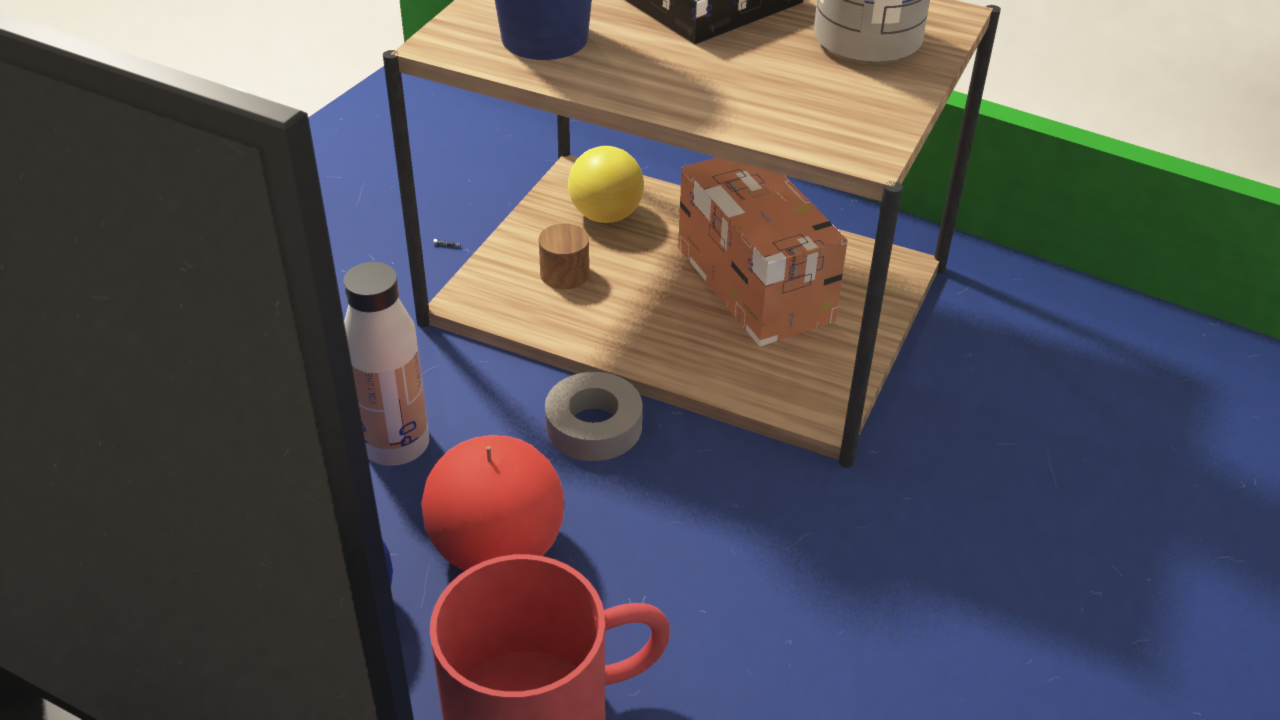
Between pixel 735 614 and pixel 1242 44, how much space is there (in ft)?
9.041

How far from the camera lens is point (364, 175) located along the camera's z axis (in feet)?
3.551

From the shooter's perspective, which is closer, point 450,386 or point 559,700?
point 559,700

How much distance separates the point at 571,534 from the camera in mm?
811

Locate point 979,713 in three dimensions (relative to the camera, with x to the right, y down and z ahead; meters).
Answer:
(0.181, 0.189, 0.724)

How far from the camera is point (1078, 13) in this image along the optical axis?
3.139 meters

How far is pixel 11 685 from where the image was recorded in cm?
70.2

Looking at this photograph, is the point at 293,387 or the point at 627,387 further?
the point at 627,387

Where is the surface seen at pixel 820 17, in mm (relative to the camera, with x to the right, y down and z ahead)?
(107, -204, 805)

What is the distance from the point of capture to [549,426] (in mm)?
858

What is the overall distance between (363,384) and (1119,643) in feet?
1.505

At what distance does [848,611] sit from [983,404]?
0.664 feet

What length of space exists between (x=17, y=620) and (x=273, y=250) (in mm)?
338

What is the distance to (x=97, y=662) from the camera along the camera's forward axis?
0.567 meters

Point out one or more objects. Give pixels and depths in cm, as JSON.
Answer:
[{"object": "ball", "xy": [606, 184], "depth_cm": 98.1}, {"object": "box", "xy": [761, 248], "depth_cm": 88.3}]

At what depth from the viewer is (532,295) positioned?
95.8 cm

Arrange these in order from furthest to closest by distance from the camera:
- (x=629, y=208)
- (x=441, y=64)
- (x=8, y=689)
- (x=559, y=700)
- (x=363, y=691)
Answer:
(x=629, y=208) → (x=441, y=64) → (x=8, y=689) → (x=559, y=700) → (x=363, y=691)

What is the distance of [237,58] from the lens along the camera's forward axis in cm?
293.4
